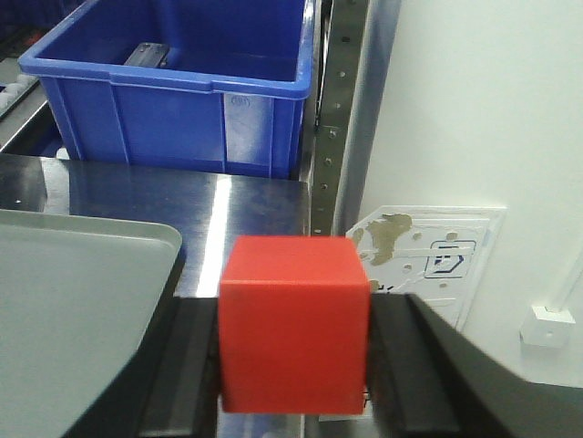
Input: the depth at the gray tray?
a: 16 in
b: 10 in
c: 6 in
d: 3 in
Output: a: 16 in
